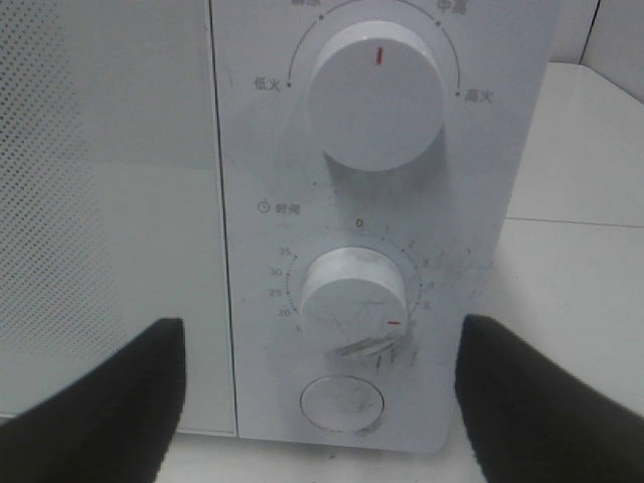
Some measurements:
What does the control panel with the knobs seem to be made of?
Plastic or painted metal
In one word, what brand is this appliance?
Unknown
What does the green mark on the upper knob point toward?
The mark on the upper knob is red, not green, and it points roughly straight up.
I'm curious how wide the timer knob seen at <354, 297> is. Measure in cm. Just the number.
3.6
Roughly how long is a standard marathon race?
About 42 kilometres
